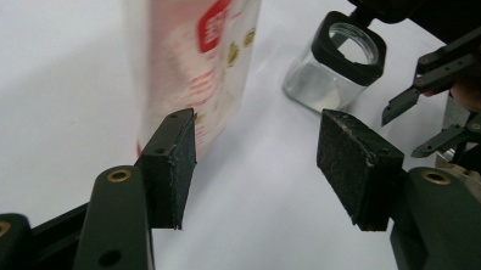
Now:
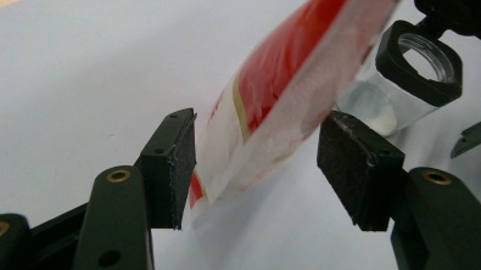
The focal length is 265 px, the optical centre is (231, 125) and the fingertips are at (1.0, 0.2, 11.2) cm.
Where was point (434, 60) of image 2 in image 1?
[364, 45]
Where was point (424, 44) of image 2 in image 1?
[355, 32]
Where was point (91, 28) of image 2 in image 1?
[51, 26]
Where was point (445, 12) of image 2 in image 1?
[371, 3]
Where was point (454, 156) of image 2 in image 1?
[384, 124]
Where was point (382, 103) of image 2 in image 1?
[329, 88]
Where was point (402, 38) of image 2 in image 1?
[335, 27]
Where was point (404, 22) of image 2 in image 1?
[337, 12]
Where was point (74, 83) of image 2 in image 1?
[35, 77]
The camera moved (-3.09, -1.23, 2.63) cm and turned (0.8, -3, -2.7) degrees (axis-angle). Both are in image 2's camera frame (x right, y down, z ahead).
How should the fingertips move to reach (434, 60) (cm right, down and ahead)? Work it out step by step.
Same point in image 1: (364, 45)
Lens distortion: small
With the camera's turn undone = (364, 45) rotated by (-0.8, 3, 2.7) degrees = (385, 54)
Parallax in x = 385 − 434 = -49 px
Pixels from centre = 385 − 231 = 154 px
Depth = (focal length × move right − pixels from centre × move ahead) / parallax = (265 × (-3.09) − 154 × 2.63) / (-49) = (-818.85 − 405.02) / (-49) = -1223.87 / (-49) = 25.0 cm
Right of the camera ≈ 19.4 cm
Down from the camera ≈ -6.2 cm
From the fingertips = (right, down, depth) − fingertips = (19.4, -6.2, 25.0) − (1.0, 0.2, 11.2) = (18.4, -6.4, 13.8) cm
Would closing now pinch that exact spot? no
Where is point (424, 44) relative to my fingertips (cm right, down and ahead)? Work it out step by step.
Same point in image 1: (355, 32)
Lens distortion: small
With the camera's turn undone = (355, 32) rotated by (-0.8, 3, 2.7) degrees = (376, 40)
Parallax in x = 376 − 424 = -48 px
Pixels from centre = 376 − 231 = 145 px
Depth = (focal length × move right − pixels from centre × move ahead) / parallax = (265 × (-3.09) − 145 × 2.63) / (-48) = (-818.85 − 381.35) / (-48) = -1200.2 / (-48) = 25.0 cm
Right of the camera ≈ 18.4 cm
Down from the camera ≈ -7.7 cm
From the fingertips = (right, down, depth) − fingertips = (18.4, -7.7, 25.0) − (1.0, 0.2, 11.2) = (17.4, -7.9, 13.8) cm
Would closing now pinch that exact spot? no
